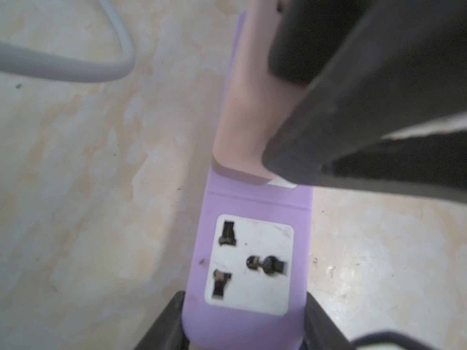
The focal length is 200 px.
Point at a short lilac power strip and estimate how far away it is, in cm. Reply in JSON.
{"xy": [233, 317], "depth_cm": 6.6}
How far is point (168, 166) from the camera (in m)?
0.111
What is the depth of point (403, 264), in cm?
10.9
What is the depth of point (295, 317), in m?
0.068
